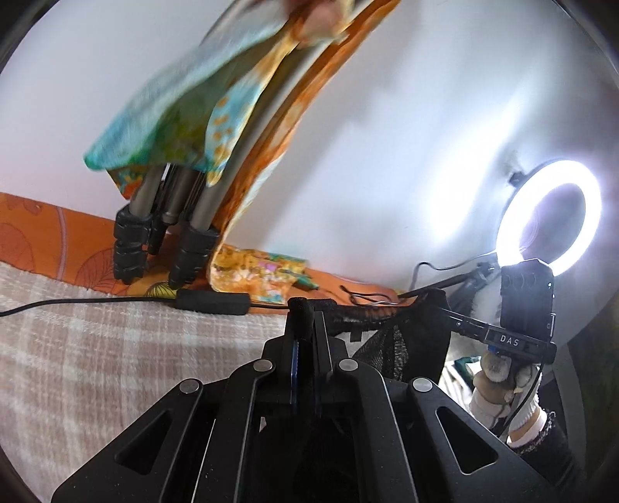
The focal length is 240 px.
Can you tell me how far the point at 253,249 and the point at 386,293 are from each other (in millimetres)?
286

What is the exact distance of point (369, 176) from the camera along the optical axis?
227 mm

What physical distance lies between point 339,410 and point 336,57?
0.538 ft

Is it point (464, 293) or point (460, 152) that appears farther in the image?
point (464, 293)

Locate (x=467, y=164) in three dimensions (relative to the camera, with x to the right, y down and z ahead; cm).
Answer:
(21.1, -11.9, 23.7)

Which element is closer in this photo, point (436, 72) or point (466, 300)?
point (436, 72)

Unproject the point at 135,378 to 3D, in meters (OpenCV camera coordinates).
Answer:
(-0.116, 0.085, 0.116)

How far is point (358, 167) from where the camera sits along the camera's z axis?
214mm

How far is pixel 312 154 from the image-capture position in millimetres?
192

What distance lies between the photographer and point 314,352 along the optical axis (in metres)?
0.089

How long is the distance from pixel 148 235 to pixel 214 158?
7.4 centimetres

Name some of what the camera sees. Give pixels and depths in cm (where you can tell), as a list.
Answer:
- lit ring light (549, 213)
- cable box (212, 302)
- checked blanket (96, 348)
- black mesh garment (391, 332)
- tripod (185, 231): 14.5 cm

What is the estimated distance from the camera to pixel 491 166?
0.805ft

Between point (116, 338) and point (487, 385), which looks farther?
point (487, 385)

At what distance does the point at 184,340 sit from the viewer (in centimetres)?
15.9

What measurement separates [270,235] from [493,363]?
281mm

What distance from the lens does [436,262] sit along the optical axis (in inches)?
16.80

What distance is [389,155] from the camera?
0.209 metres
